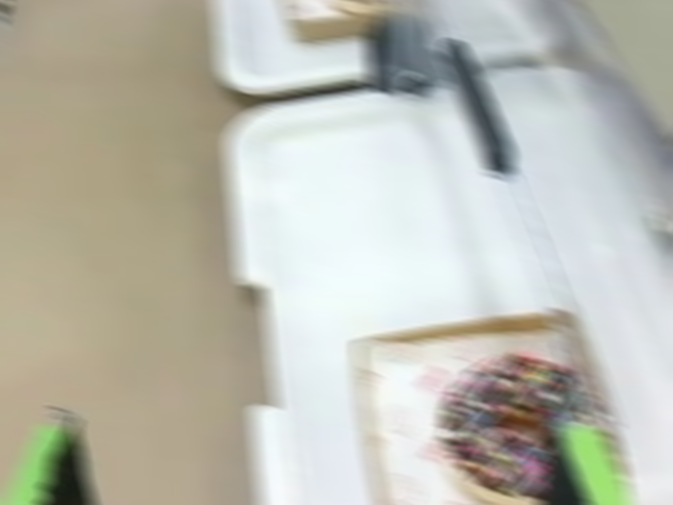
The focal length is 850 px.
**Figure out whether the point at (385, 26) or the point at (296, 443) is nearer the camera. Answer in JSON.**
{"answer": "point at (296, 443)"}

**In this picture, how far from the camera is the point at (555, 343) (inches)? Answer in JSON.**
{"answer_in": 20.3}

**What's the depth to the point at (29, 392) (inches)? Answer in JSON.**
{"answer_in": 21.4}

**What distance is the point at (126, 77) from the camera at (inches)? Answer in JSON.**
{"answer_in": 30.0}

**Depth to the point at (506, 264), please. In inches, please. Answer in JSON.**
{"answer_in": 22.8}

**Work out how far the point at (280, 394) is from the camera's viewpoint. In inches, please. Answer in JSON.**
{"answer_in": 20.3}

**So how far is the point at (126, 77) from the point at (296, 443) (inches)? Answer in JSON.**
{"answer_in": 16.6}

